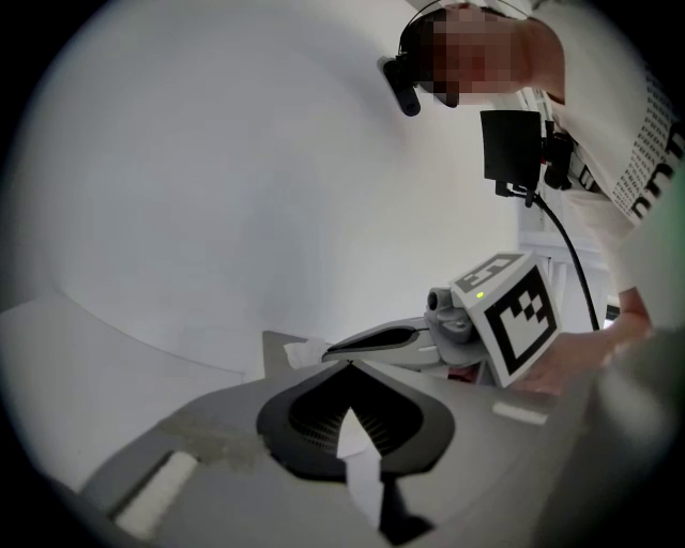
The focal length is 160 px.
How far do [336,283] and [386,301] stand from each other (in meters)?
0.11

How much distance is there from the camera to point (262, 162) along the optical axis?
0.16 metres

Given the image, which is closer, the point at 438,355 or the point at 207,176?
the point at 438,355

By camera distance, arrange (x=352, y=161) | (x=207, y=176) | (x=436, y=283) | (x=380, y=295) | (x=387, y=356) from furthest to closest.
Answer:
(x=436, y=283) > (x=380, y=295) > (x=352, y=161) > (x=207, y=176) > (x=387, y=356)

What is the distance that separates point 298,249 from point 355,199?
0.12 meters

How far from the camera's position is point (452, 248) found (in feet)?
1.30

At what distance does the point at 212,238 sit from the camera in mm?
152

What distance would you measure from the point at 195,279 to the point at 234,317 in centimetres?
6.6

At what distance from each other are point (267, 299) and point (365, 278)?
0.15 m

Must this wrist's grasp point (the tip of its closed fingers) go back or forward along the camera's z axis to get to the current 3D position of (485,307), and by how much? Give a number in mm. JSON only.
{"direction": "back", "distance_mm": 32}

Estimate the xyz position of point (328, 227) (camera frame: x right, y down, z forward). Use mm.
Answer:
(-24, -67, 221)

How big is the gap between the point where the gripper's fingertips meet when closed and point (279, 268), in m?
0.14

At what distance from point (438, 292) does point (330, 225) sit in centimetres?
16.3

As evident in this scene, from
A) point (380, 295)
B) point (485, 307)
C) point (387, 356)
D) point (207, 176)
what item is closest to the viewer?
point (485, 307)

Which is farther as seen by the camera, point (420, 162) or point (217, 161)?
point (420, 162)

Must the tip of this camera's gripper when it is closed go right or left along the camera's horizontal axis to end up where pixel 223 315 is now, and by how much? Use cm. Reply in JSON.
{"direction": "left", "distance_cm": 15.8}

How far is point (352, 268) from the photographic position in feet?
0.82

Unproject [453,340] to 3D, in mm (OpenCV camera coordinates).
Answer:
(76, 47, 97)

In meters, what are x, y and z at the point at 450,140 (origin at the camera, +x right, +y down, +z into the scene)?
(0.324, -0.417, 0.360)

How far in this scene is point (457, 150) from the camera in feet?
1.26

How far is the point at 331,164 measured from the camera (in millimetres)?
208

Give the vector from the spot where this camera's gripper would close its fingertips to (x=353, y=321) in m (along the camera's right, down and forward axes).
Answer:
(0.006, 0.025, 0.155)

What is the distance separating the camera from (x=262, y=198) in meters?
0.17

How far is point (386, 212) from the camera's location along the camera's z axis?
27.0cm

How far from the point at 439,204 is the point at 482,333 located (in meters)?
0.37

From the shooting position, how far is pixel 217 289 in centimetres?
16.2

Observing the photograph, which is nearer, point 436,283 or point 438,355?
point 438,355
